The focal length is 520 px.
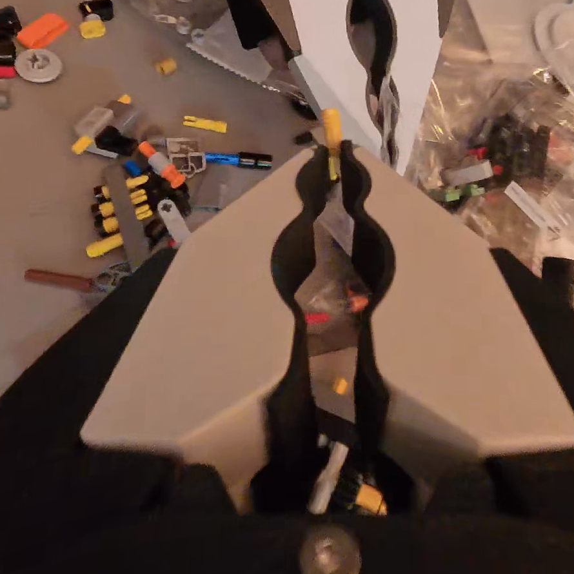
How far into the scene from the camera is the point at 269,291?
0.087 m

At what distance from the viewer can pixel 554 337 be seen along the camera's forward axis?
0.077 meters

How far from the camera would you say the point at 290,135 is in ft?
0.865

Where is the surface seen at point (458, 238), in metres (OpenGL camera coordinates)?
(0.033, 0.010, -0.095)

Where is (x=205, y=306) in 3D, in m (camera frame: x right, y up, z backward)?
(-0.012, -0.002, -0.086)

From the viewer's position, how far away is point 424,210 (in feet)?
0.332

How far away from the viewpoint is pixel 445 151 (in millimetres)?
258

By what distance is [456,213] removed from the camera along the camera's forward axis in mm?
242

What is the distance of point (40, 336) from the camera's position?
0.213m

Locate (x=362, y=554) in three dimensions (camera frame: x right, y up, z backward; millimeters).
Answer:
(8, -25, -56)

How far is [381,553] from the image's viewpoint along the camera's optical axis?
0.055 meters

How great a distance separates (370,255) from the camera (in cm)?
10.3
